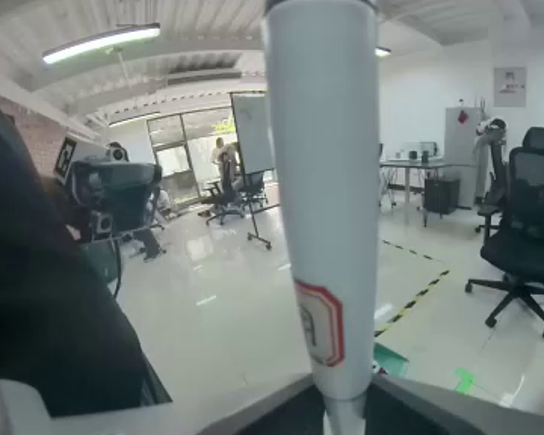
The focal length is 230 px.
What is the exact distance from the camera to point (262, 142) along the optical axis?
2.70 meters

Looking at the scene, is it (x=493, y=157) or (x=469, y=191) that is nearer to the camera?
(x=493, y=157)

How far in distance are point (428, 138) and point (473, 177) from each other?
3.918 feet

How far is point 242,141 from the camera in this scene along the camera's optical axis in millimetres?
2585

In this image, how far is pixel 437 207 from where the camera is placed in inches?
106.48

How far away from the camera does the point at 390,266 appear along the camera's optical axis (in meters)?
1.73

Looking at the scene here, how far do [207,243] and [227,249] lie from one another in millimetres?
531

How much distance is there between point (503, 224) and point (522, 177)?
1.130ft

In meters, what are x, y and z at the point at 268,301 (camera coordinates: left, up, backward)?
(0.049, -0.629, -1.687)

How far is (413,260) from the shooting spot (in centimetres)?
171.9

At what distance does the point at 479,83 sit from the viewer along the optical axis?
7.741 ft

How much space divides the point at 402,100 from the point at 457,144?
1.58 meters

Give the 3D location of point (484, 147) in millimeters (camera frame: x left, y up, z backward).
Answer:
(-3033, 1262, -2473)

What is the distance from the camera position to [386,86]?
400.2 centimetres

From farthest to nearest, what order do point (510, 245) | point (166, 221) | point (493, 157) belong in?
point (166, 221), point (493, 157), point (510, 245)

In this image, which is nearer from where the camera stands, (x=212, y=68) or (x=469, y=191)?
(x=469, y=191)

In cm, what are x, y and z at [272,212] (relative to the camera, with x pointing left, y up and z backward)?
(-1.0, 9.9, -427.5)

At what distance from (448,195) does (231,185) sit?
11.671ft

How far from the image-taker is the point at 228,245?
10.140ft

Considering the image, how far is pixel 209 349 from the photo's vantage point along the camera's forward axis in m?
1.34

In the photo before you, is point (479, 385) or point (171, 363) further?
point (171, 363)

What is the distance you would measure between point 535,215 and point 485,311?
2.379 ft

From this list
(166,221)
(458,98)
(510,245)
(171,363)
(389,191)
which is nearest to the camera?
(510,245)
